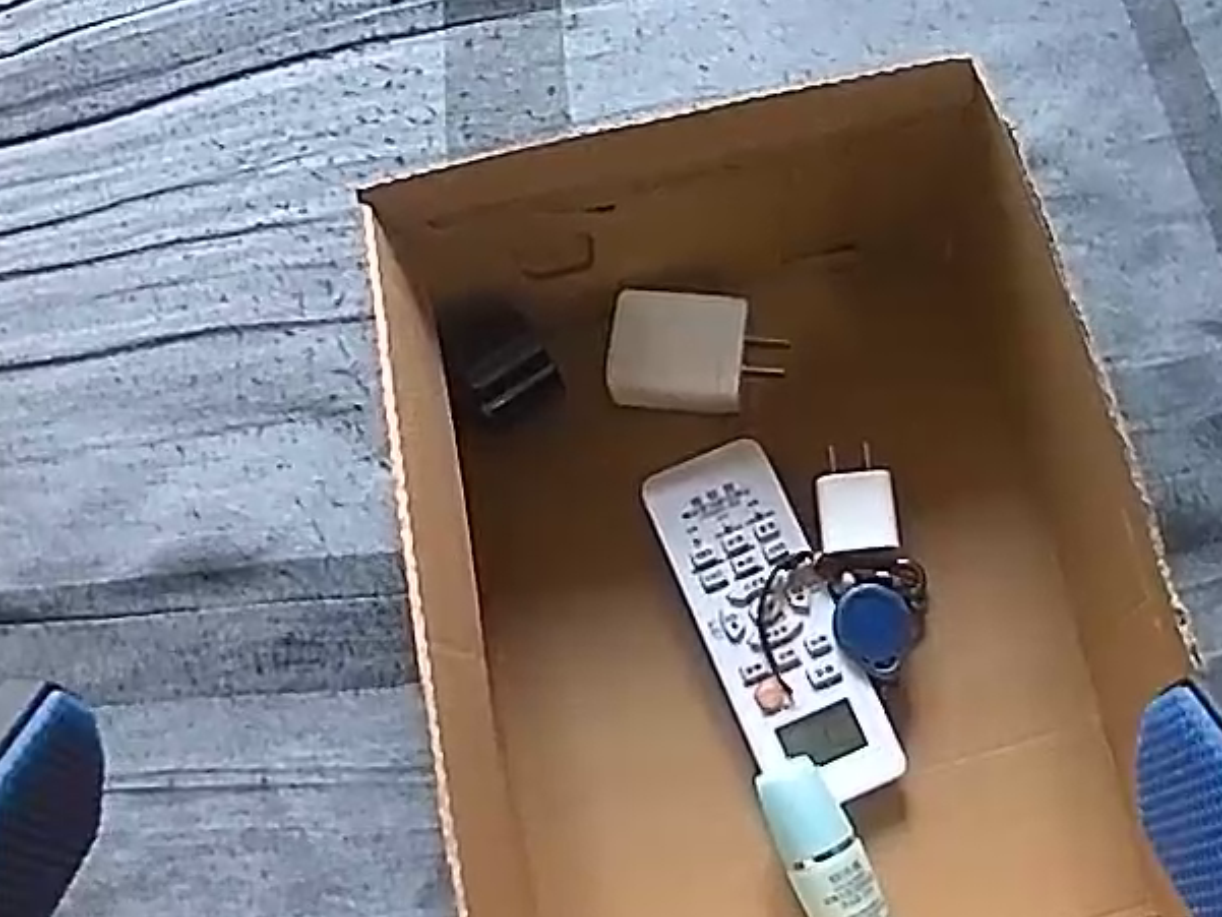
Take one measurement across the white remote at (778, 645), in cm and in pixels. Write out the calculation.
Actual size: about 13.3 cm
Edge pixels: (691, 460), (850, 799)
Size in the image = sqrt((850 - 691)^2 + (799 - 460)^2) = 374 px
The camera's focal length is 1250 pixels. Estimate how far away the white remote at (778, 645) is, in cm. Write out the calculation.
Distance from the camera = focal length * actual size / size in the image = 1250 * 13.3 / 374 = 44.5 cm
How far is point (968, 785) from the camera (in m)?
0.406
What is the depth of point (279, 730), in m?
0.443
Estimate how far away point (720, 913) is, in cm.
39.7
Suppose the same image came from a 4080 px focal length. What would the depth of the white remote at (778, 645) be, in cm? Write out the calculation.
Distance from the camera = focal length * actual size / size in the image = 4080 * 13.3 / 374 = 145.1 cm
